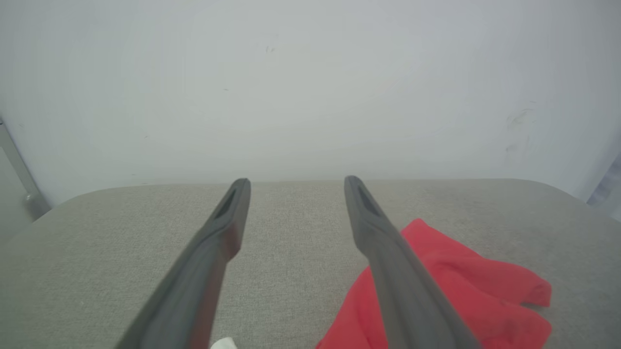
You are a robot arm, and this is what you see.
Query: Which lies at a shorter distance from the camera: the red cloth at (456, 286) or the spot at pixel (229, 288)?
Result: red cloth at (456, 286)
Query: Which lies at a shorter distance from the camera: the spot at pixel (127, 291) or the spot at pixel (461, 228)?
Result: spot at pixel (127, 291)
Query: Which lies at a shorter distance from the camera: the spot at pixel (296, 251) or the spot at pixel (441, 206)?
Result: spot at pixel (296, 251)
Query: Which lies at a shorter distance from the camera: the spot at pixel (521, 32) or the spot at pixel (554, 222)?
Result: spot at pixel (554, 222)
